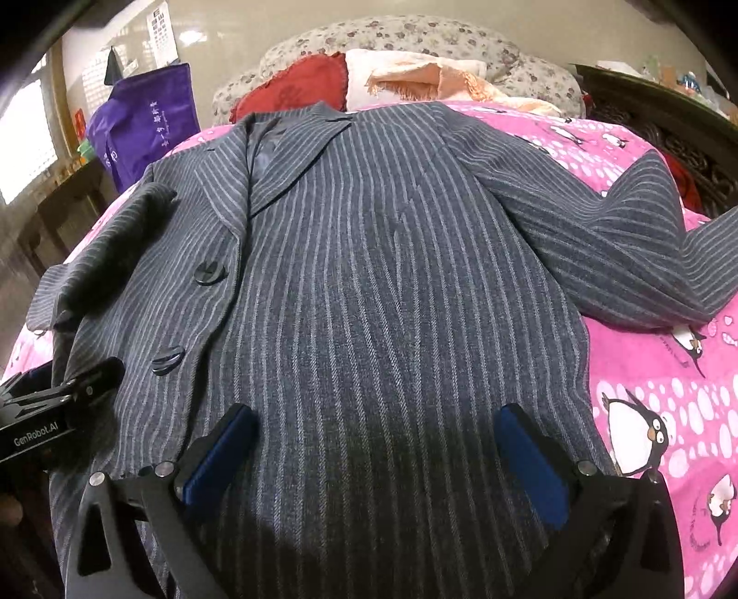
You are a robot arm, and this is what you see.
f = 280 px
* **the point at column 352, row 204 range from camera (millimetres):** 167
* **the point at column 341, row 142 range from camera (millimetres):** 216
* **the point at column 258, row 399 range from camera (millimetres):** 111
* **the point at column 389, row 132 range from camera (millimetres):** 208
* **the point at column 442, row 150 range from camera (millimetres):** 177
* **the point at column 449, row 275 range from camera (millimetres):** 132
